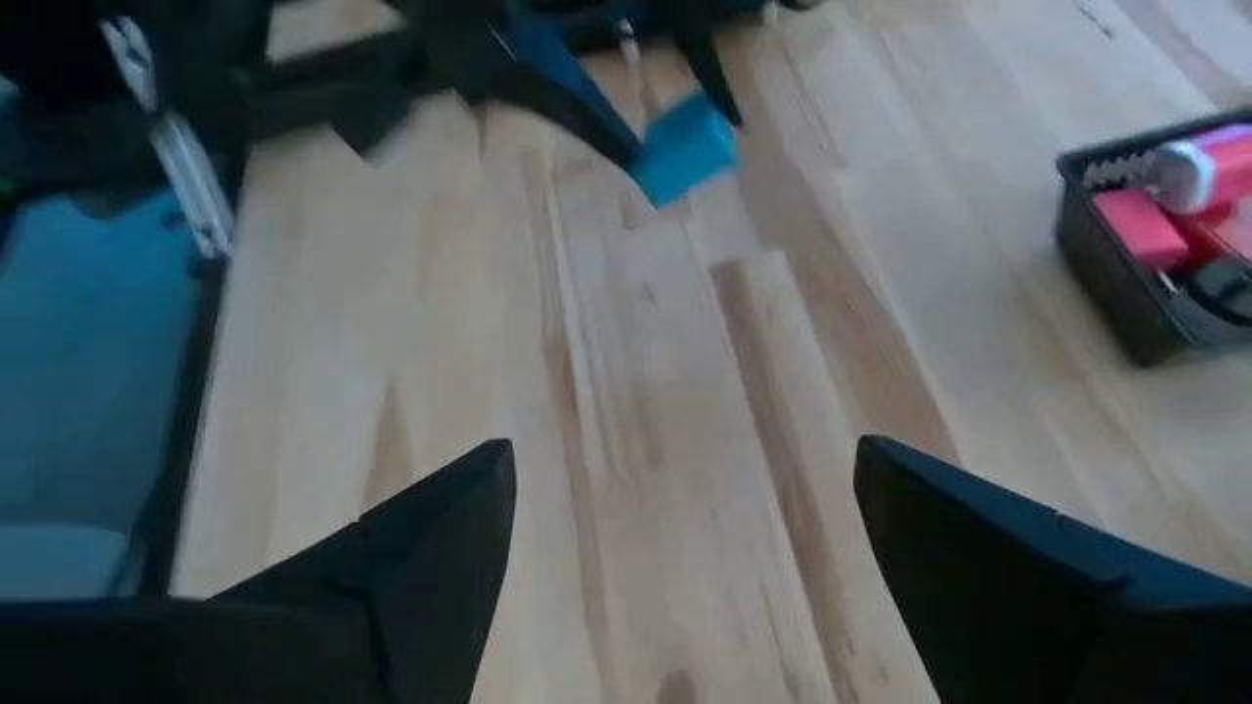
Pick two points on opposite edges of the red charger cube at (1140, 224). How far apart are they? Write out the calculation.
True span ~ 4.5 cm
Edge pixels: (1115, 190), (1172, 266)
Span in pixels = sqrt((1172 - 1115)**2 + (266 - 190)**2) = 95 px
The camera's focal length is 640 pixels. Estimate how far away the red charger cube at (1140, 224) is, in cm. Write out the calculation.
Depth = focal length * true span / span in pixels = 640 * 4.5 / 95 = 30.3 cm
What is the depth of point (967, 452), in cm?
30.0
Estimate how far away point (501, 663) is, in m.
0.287
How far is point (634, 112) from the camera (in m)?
0.447
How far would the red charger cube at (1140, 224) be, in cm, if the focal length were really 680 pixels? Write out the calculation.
Depth = focal length * true span / span in pixels = 680 * 4.5 / 95 = 32.2 cm
